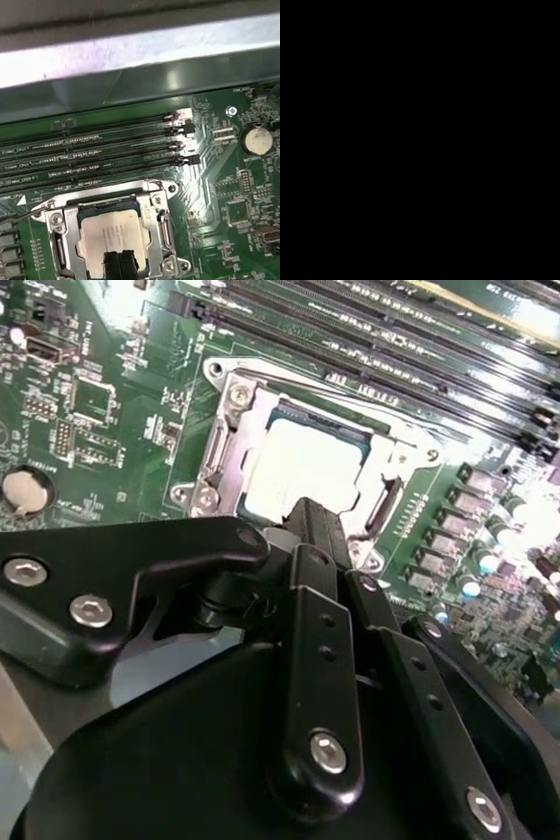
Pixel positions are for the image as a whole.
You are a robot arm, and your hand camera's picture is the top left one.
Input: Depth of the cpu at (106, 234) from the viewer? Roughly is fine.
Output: 20 cm.
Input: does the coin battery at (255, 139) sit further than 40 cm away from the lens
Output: No.
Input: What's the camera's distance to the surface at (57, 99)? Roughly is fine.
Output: 16 cm.
